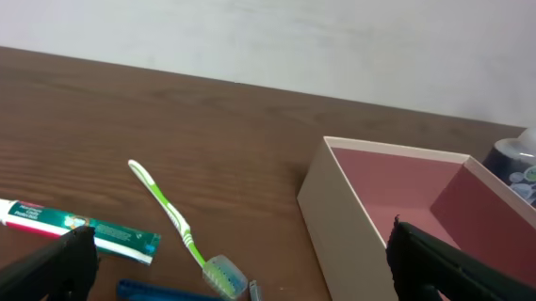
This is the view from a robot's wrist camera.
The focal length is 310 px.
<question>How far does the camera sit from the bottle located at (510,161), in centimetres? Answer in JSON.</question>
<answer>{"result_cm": 37.4}</answer>
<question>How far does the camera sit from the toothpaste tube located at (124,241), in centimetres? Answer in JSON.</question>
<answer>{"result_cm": 25.9}</answer>
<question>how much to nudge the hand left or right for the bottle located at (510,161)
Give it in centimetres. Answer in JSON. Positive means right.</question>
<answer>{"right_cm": 33.8}</answer>
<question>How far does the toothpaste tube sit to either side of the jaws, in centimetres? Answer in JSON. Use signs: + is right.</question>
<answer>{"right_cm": -9.5}</answer>
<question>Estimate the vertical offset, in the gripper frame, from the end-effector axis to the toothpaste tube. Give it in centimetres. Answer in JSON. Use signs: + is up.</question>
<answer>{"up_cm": -12.5}</answer>
